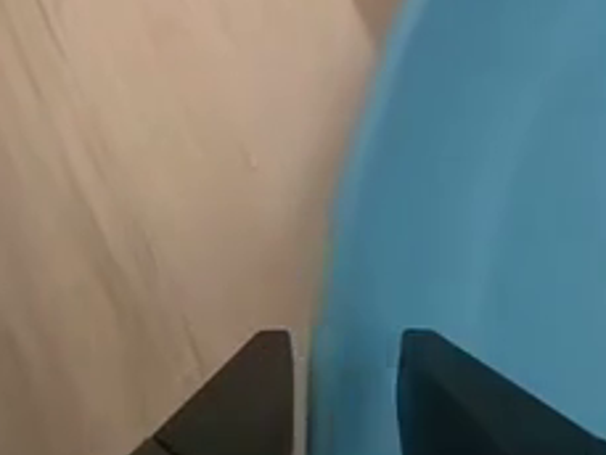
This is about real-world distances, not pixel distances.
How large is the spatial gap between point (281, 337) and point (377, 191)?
1.18 inches

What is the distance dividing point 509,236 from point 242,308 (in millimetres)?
41

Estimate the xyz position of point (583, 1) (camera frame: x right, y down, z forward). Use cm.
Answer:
(4.2, -3.4, 12.9)

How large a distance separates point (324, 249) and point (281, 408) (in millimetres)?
50

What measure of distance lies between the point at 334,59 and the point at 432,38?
0.056 feet

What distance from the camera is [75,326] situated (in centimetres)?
12.8

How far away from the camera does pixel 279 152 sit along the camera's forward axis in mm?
133

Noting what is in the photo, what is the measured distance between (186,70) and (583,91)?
0.060 metres

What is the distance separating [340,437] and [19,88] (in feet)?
0.235

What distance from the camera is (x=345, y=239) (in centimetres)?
12.2

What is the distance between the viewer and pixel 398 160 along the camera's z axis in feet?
0.409

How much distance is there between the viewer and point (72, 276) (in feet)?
0.424

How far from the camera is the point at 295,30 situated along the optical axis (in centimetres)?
13.5

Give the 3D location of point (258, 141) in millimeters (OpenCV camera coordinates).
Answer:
(-7, -13, 133)

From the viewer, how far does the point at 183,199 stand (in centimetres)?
13.1

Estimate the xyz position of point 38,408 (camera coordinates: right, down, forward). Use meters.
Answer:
(-0.040, 0.027, 0.127)

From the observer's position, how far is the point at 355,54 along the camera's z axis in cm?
13.5

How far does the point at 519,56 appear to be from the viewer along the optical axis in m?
0.128
